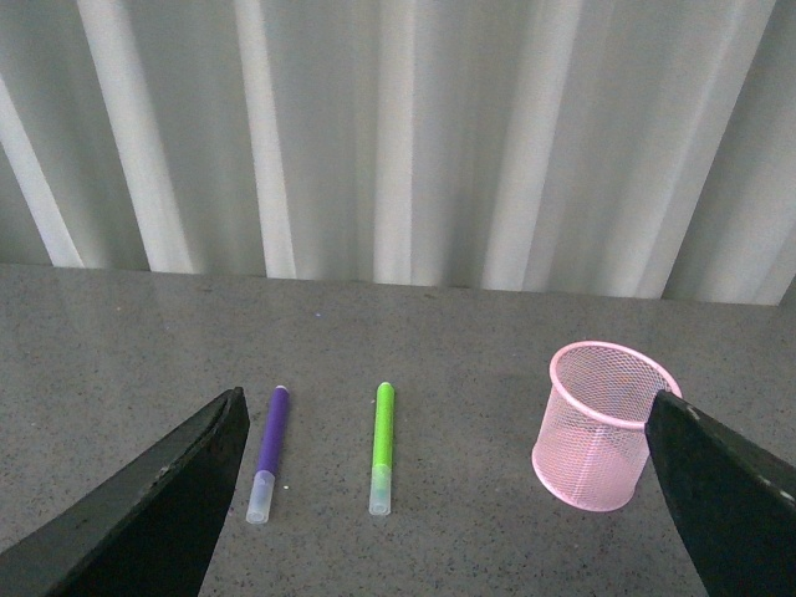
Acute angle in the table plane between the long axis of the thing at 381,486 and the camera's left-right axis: 89 degrees
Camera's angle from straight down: 59 degrees
